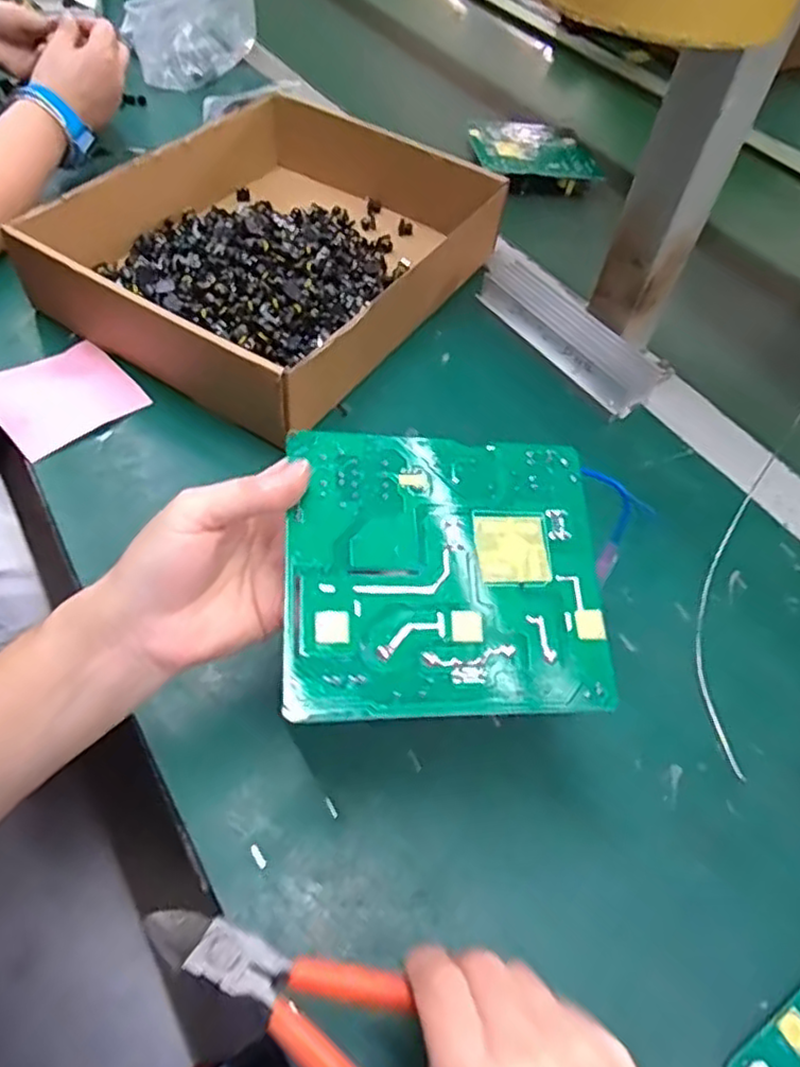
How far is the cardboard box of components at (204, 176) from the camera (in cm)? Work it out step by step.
Edges: (16, 219), (341, 404)
Actual size ≈ 29.8 cm
Size in the image = √((341 - 16)² + (404 - 219)²) = 374 px
Focal length ≈ 700 px
Depth = focal length · actual size / size in the image = 700 · 29.8 / 374 = 55.8 cm
